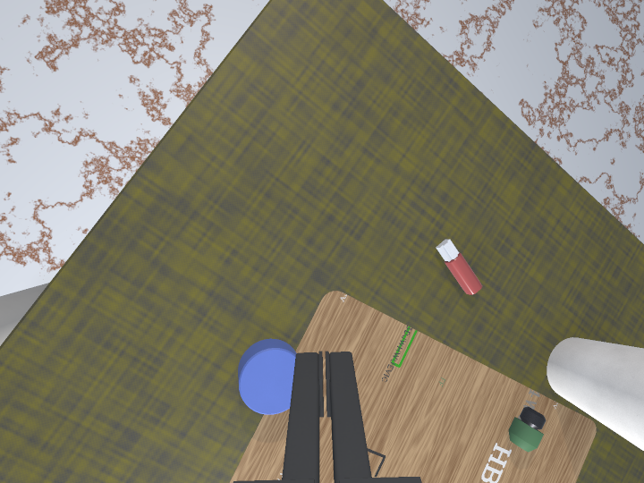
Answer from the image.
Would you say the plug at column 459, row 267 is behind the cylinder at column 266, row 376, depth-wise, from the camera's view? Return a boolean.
True
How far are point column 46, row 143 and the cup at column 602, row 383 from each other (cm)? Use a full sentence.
The distance from point column 46, row 143 to the cup at column 602, row 383 is 100.4 cm.
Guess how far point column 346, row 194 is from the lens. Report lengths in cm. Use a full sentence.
The camera is separated from point column 346, row 194 by 30.1 cm.
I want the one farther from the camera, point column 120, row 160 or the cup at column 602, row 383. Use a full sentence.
Comparing the cup at column 602, row 383 and point column 120, row 160, the more distant object is point column 120, row 160.
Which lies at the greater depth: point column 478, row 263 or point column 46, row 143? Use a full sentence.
As for point column 478, row 263 and point column 46, row 143, the farther away is point column 46, row 143.
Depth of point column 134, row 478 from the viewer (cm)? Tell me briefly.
Point column 134, row 478 is at a depth of 26.7 cm.
